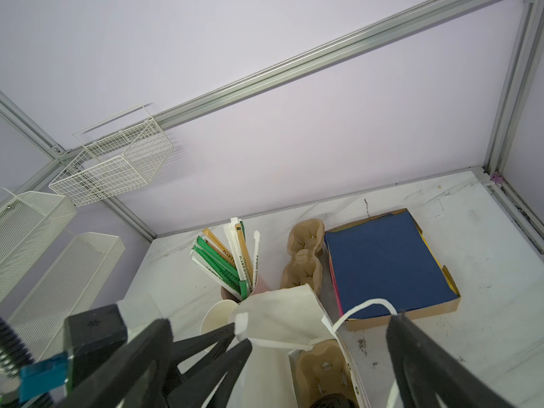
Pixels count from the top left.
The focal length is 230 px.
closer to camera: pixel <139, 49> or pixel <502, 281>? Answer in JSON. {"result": "pixel <502, 281>"}
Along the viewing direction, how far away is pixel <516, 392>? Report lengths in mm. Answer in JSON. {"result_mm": 338}
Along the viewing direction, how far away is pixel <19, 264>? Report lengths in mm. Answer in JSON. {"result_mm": 514}
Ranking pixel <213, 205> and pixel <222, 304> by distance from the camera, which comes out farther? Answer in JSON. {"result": "pixel <213, 205>"}
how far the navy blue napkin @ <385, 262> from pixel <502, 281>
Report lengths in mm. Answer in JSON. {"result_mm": 204}
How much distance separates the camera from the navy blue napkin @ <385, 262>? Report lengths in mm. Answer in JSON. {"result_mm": 480}
